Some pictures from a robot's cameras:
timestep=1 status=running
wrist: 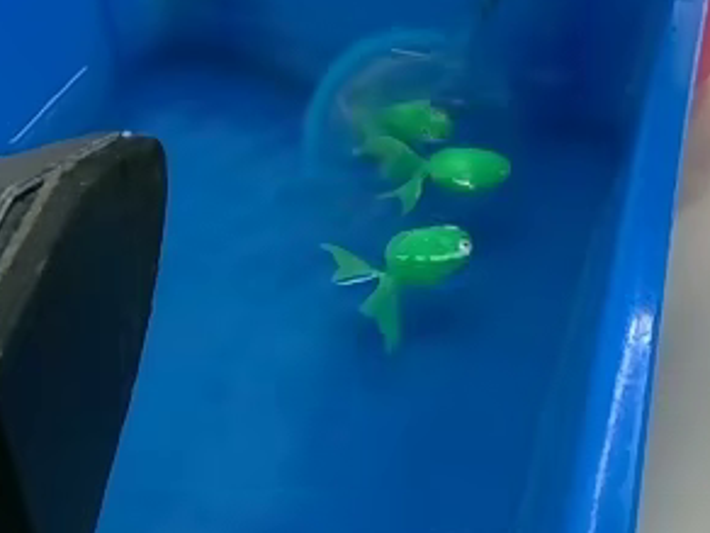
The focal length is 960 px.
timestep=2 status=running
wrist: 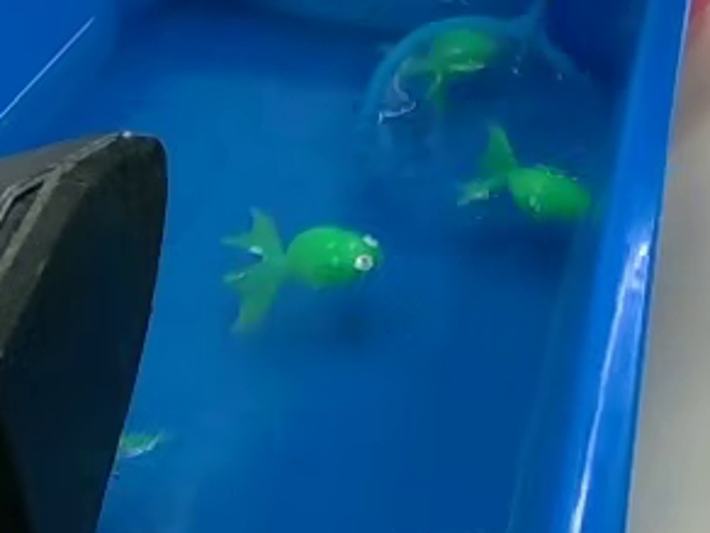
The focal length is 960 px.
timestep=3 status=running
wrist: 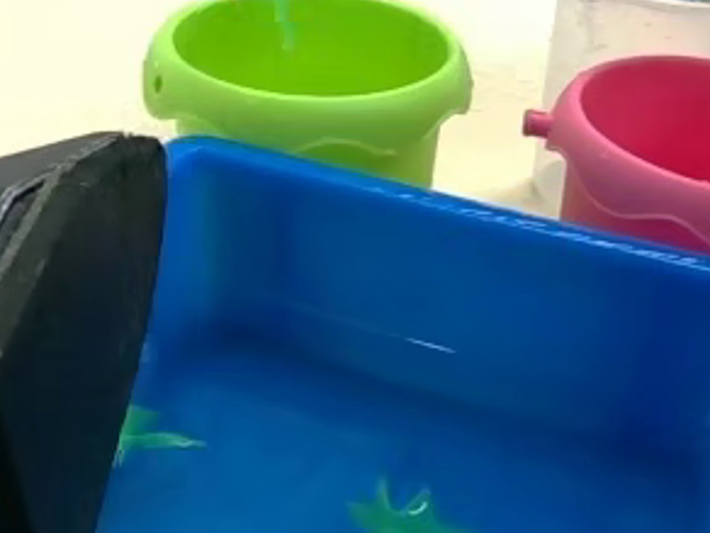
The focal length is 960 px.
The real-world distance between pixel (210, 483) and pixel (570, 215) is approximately 140 millimeters.
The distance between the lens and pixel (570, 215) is 312 millimeters.
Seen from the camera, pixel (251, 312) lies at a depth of 317 millimeters.
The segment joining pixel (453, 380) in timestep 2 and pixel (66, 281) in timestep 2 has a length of 162 millimeters.
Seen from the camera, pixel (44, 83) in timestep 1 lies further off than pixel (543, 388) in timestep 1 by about 65 millimeters.
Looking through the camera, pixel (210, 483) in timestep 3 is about 279 millimeters away.
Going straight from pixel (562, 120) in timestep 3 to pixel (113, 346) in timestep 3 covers 247 millimeters.
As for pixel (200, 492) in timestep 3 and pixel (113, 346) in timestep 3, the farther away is pixel (200, 492) in timestep 3.
